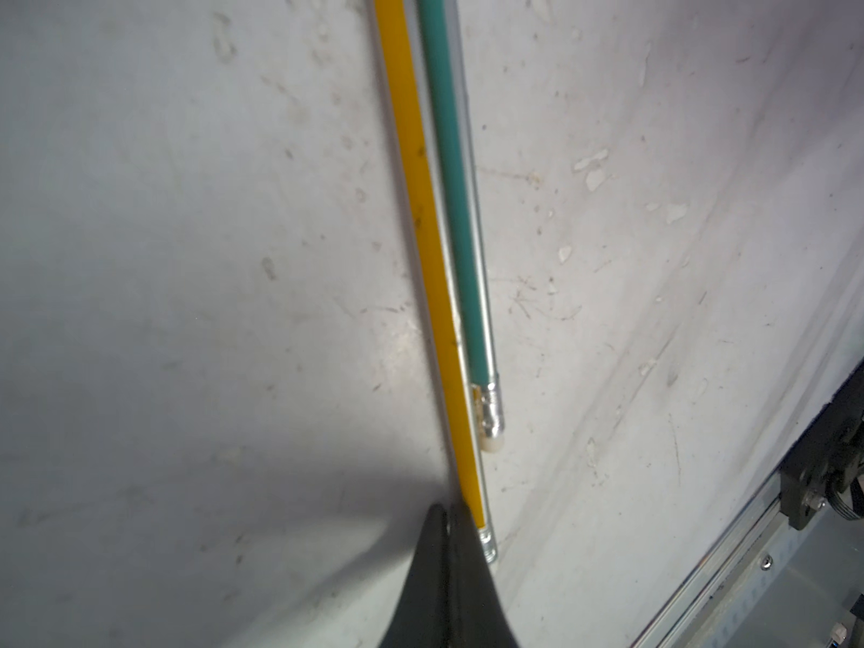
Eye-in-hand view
### how much to nudge the hand left or right for the yellow pencil
In metres, please. Format: JSON Use signs: + is left.
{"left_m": 0.008}

### Forward distance along the tool axis, fingertips to the yellow pencil? In metres, please. Format: JSON
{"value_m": 0.011}

